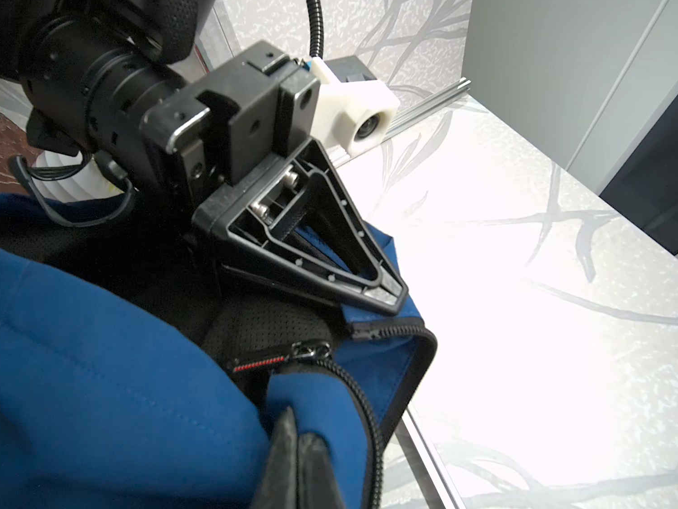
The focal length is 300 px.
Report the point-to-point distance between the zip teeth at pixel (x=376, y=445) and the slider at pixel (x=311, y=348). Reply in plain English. The distance from the zip teeth at pixel (x=376, y=445) to the slider at pixel (x=311, y=348) is 3.5 centimetres.
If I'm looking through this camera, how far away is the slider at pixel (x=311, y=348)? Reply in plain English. The depth of the slider at pixel (x=311, y=348) is 11.3 centimetres.
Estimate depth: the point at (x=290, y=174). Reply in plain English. The camera sees the point at (x=290, y=174) at a depth of 12.7 centimetres.
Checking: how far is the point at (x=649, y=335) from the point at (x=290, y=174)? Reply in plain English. A straight line from the point at (x=649, y=335) to the point at (x=290, y=174) would be 74.7 centimetres long.
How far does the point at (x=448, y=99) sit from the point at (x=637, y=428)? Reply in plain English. In the real scene, the point at (x=637, y=428) and the point at (x=448, y=99) are separated by 76.8 centimetres, point to point.
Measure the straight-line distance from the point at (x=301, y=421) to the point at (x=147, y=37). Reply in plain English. A straight line from the point at (x=301, y=421) to the point at (x=147, y=37) would be 16.4 centimetres long.
